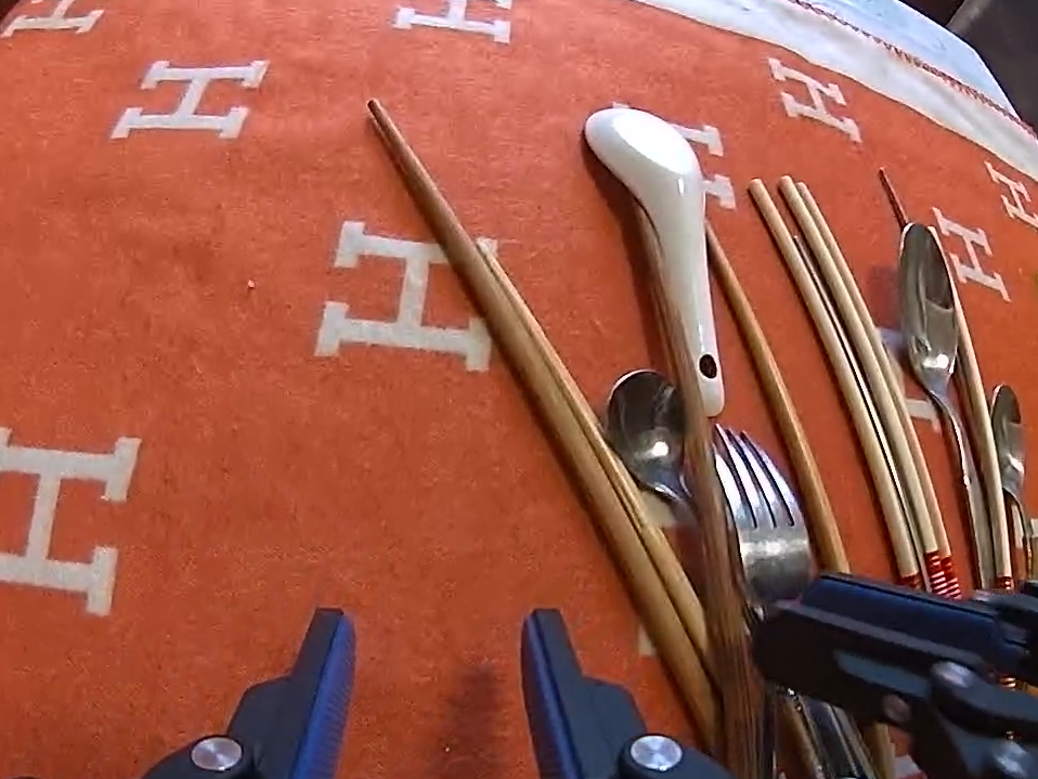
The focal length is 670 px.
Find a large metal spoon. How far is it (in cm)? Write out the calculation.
Pixel: (646, 407)
Endpoints: (641, 368), (649, 492)
Size in the image = √((649 − 641)² + (492 − 368)²) = 124 px
True size ≈ 3.3 cm
Distance from the camera = focal length × true size ÷ size in the image = 670 × 3.3 ÷ 124 = 17.8 cm
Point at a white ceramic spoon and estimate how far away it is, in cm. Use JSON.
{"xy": [633, 143], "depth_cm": 20.1}
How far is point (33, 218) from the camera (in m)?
0.177
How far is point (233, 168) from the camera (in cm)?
19.1
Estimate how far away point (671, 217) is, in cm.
19.1
